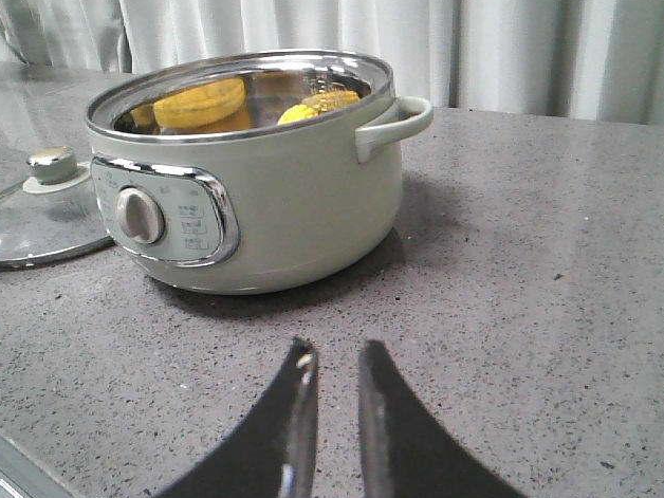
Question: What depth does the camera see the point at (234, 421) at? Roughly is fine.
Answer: approximately 0.30 m

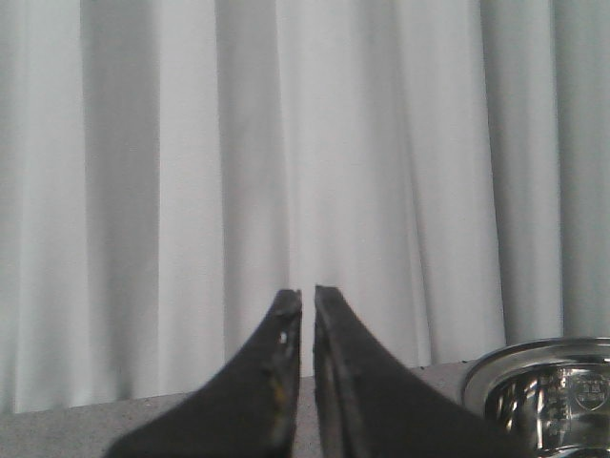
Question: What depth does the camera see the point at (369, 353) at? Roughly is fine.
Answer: approximately 0.08 m

